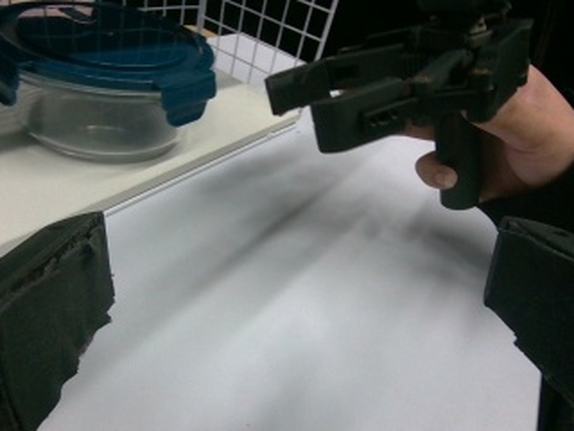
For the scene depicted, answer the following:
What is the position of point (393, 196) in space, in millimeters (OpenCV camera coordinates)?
(97, -17, 365)

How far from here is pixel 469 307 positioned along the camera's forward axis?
27.5 cm

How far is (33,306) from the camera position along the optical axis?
61 millimetres

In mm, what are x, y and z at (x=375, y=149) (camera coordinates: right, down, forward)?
(96, -71, 430)

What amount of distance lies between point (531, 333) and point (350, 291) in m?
0.175

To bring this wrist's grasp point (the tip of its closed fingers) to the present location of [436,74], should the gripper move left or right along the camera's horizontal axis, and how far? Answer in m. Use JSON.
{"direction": "right", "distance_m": 0.062}

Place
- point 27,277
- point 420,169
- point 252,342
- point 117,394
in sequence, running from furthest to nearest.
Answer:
point 420,169 > point 252,342 > point 117,394 > point 27,277

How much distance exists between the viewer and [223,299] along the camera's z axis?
0.221 metres

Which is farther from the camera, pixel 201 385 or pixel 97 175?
pixel 97 175

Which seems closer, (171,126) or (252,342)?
(252,342)

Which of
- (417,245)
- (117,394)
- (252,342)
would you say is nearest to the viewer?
(117,394)

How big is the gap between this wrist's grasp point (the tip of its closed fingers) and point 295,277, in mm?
142

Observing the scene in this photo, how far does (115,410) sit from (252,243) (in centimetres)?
13.1

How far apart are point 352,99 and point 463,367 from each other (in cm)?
17.1

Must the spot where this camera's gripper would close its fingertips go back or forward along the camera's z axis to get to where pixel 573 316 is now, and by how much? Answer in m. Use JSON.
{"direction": "back", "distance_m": 0.040}

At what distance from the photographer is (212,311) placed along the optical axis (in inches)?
8.36

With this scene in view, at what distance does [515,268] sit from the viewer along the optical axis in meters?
0.085

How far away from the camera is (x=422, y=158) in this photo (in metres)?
0.257

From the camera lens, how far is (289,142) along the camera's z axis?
389mm

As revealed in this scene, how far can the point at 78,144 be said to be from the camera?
244 millimetres

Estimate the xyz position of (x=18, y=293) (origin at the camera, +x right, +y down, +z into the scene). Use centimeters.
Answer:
(-4.2, 1.2, 5.7)

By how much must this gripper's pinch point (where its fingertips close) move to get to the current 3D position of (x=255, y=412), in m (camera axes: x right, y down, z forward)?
(-0.017, 0.084, 0.065)

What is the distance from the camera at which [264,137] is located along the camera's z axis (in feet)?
1.228

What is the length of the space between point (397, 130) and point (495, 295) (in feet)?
0.331

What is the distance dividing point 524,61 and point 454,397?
17.5cm

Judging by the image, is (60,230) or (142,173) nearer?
(60,230)

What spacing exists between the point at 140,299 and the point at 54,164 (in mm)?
114
